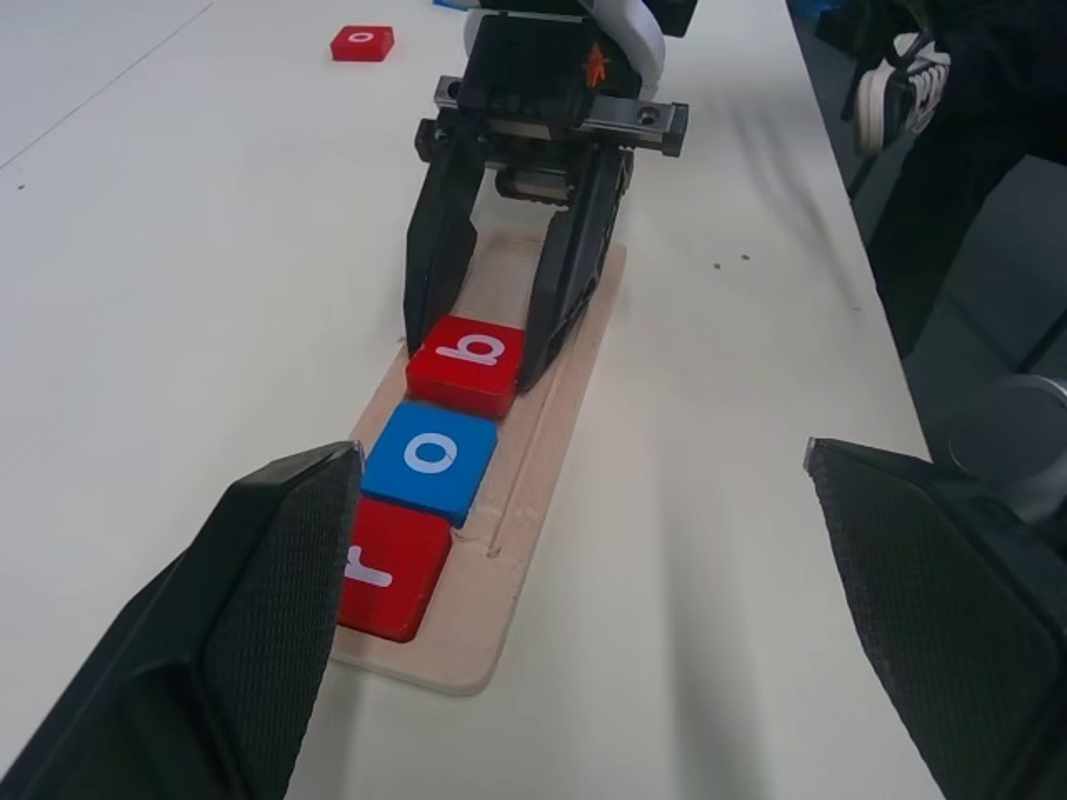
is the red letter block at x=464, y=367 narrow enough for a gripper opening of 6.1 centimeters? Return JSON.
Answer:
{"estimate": true}
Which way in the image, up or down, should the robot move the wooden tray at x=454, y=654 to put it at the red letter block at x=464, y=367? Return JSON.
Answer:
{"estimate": "up"}
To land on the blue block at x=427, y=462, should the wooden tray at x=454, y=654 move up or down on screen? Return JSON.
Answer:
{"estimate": "up"}
